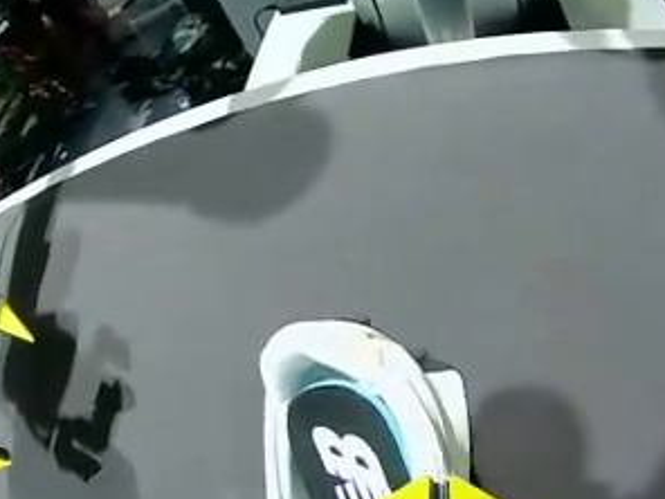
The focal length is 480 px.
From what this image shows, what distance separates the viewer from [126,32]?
2.556m

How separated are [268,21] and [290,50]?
264 millimetres

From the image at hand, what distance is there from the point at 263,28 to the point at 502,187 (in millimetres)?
1017

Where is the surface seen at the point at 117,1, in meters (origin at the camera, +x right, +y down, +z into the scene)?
(-1.622, -1.733, 2.787)

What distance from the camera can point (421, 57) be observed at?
1.402 feet

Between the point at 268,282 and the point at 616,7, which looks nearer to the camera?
the point at 268,282

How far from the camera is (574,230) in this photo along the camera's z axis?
28.2 cm

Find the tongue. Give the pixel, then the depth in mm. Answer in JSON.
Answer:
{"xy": [349, 448], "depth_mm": 193}

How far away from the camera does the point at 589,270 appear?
0.868ft

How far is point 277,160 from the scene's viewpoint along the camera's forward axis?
42.1cm

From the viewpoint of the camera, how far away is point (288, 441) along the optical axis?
204 mm

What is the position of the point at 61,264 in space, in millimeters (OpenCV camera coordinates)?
(-328, 6, 502)

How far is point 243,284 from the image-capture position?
0.366 metres

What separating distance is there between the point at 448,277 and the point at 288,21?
0.907 meters

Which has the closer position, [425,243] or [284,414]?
[284,414]

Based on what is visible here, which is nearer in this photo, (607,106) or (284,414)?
(284,414)

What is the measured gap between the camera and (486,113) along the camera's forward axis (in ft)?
1.180

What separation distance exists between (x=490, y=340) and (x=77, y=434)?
0.371 metres
